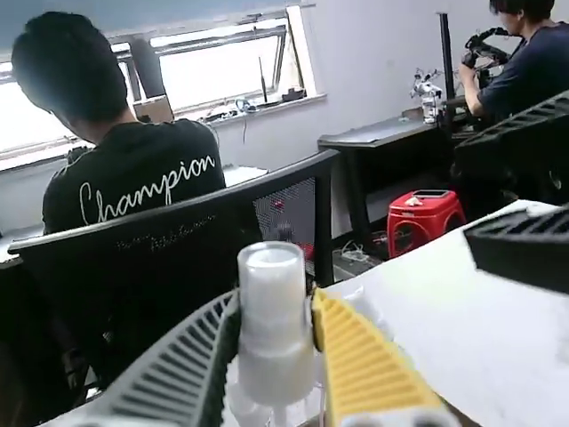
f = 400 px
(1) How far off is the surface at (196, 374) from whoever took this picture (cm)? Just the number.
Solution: 8.5
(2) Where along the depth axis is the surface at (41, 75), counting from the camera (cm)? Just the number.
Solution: 69.3
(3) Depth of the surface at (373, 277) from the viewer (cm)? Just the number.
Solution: 49.0
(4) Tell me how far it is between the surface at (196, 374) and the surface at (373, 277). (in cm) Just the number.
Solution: 42.8
